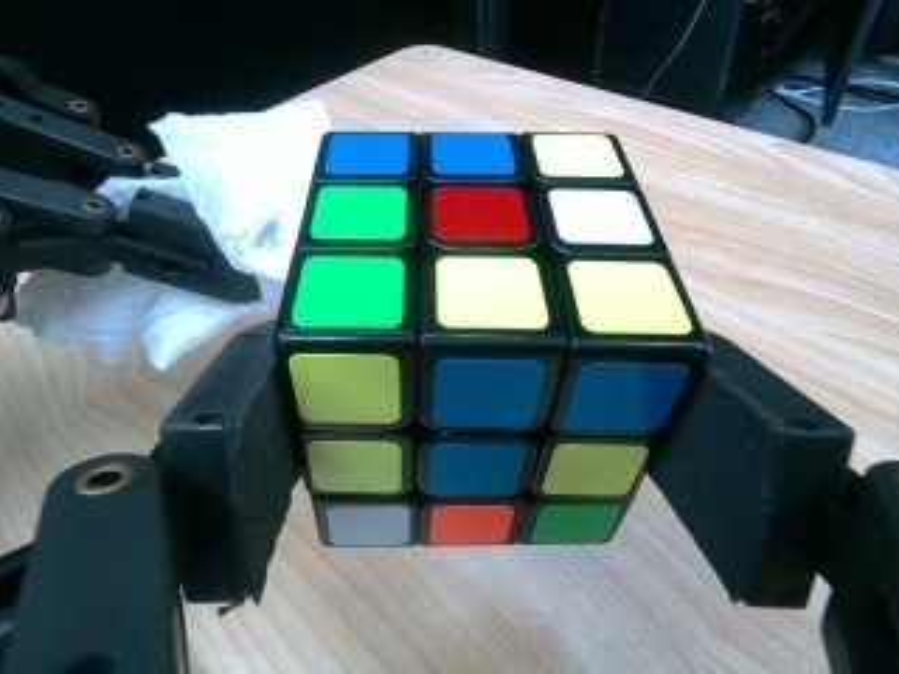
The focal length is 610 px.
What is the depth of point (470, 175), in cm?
9.2
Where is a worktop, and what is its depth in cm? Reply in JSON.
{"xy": [802, 240], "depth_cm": 29.0}
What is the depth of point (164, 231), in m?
0.15
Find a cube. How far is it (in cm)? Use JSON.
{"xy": [478, 338], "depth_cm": 7.0}
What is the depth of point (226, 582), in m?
0.07
